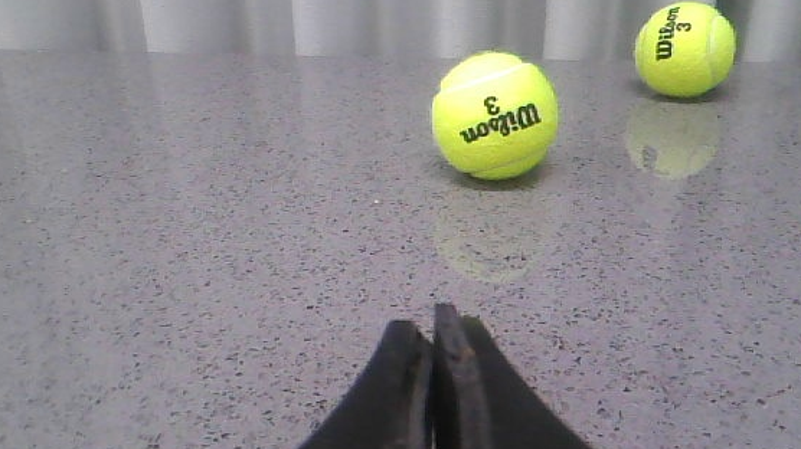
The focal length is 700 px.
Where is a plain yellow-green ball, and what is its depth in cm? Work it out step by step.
Location: (494, 104)
Edges: (495, 52), (495, 179)
Span in pixels = 179 − 52 = 127 px
Actual span ≈ 6.6 cm
Depth = focal length × actual span / span in pixels = 700 × 6.6 / 127 = 36.4 cm
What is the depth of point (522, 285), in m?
0.288
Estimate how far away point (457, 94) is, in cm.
36.0
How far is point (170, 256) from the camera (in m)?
0.314
